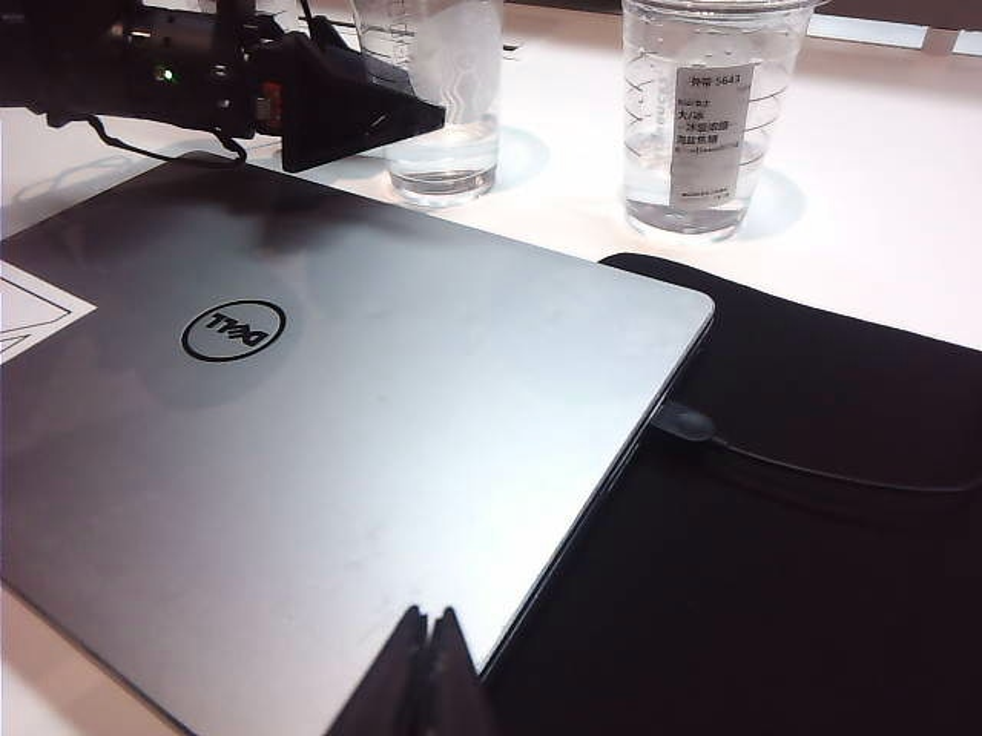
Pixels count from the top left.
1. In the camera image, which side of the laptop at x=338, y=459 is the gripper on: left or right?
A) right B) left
A)
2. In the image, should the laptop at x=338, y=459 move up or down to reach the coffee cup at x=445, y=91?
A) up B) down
A)
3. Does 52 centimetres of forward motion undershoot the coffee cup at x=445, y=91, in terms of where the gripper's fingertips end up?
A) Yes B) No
B)
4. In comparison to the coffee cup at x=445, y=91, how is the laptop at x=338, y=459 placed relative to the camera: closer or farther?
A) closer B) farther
A)
